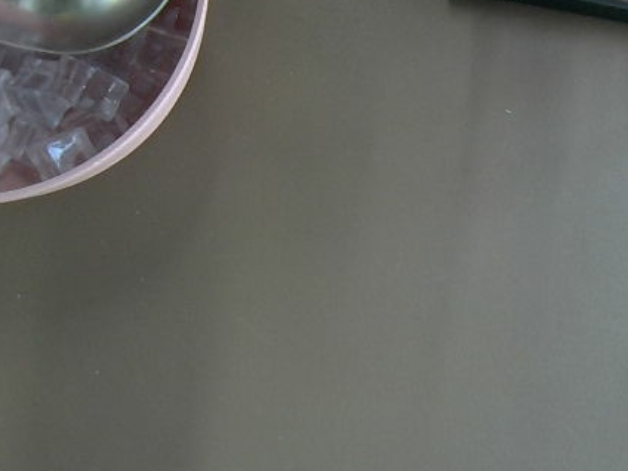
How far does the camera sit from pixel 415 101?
0.39 m

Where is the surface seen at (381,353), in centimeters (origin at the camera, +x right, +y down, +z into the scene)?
(3.8, 6.6, 38.0)

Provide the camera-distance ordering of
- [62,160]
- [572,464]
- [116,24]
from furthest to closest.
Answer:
[572,464] → [62,160] → [116,24]

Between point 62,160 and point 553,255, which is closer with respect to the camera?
point 62,160

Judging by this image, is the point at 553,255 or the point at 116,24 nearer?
the point at 116,24

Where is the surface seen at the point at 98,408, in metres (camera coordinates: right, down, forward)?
(-0.116, 0.093, 0.378)

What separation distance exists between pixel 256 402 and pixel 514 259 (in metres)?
0.17

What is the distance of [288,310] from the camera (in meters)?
0.38

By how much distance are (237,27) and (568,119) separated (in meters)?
0.20

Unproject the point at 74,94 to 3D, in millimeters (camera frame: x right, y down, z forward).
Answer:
(-111, -66, 335)

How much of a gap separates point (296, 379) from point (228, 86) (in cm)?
16.8

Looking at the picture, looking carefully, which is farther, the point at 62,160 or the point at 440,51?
the point at 440,51

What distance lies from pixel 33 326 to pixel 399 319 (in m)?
0.20

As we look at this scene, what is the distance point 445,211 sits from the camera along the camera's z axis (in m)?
0.39

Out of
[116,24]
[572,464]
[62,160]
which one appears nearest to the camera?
[116,24]

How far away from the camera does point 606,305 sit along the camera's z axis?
15.02 inches

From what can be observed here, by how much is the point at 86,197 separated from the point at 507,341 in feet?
0.81

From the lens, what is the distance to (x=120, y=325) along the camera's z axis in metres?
0.38

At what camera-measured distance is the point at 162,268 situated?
1.259 ft

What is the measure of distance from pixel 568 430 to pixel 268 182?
22.0cm

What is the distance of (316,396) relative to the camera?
1.241 feet

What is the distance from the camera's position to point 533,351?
380 millimetres

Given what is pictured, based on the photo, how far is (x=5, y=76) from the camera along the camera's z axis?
338mm
